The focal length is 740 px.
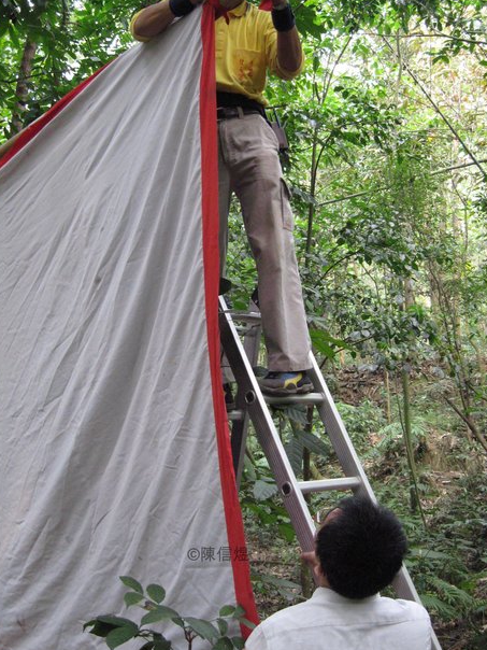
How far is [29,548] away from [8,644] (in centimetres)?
27

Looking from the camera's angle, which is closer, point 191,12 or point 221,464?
point 221,464

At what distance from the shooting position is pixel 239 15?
243 centimetres

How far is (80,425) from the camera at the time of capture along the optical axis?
203cm

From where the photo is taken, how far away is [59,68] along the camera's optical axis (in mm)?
4521

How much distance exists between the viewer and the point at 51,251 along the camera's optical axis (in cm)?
251

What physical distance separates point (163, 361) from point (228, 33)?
116cm

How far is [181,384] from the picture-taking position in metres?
1.88

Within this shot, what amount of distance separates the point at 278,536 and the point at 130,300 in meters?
4.44

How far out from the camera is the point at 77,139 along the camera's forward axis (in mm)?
2617

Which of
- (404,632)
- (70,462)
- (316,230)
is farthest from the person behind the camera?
(316,230)

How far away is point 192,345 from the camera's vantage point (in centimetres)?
188

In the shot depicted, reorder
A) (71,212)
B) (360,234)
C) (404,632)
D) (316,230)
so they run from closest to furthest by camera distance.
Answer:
(404,632) → (71,212) → (360,234) → (316,230)

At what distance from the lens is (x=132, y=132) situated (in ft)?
7.76

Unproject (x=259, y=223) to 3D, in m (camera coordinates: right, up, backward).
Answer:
(0.05, 0.32, -2.29)

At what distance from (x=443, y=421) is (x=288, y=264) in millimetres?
5851

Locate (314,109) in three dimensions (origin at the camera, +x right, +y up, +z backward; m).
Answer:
(0.45, 1.38, -4.67)

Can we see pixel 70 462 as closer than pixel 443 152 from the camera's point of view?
Yes

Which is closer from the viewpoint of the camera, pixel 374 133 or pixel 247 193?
pixel 247 193

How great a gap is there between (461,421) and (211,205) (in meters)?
5.97

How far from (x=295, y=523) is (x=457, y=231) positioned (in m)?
6.65

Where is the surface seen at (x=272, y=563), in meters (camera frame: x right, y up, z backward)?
(0.18, -1.51, -4.75)

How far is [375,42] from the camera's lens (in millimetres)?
9169
